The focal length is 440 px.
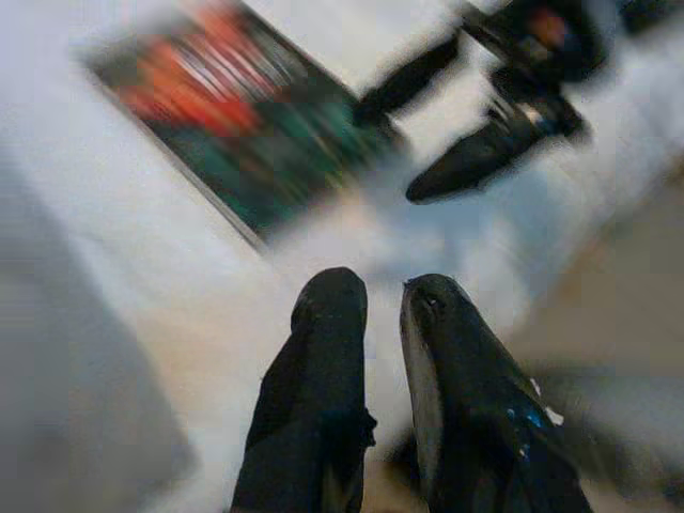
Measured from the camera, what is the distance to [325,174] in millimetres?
324

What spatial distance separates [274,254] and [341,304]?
208 millimetres

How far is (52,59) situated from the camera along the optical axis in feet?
1.072

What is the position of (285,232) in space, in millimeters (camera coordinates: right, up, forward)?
(-41, 18, 294)

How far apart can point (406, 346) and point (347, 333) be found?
2.1 centimetres

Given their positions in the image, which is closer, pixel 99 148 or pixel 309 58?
pixel 99 148

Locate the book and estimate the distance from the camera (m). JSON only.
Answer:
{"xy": [245, 127], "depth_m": 0.327}

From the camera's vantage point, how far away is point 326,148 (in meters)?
0.337

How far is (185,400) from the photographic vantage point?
0.237 metres

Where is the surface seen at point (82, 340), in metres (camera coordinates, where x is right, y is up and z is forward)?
(-0.143, -0.044, 0.235)

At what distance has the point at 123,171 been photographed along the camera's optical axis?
0.950 feet

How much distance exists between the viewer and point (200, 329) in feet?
0.835

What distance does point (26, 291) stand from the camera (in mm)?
241

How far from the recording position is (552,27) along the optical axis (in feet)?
0.660

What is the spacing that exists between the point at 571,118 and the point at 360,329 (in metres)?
0.195

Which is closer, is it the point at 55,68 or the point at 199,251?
the point at 199,251

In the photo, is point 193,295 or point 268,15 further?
point 268,15

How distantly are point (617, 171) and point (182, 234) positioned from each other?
46.8 centimetres
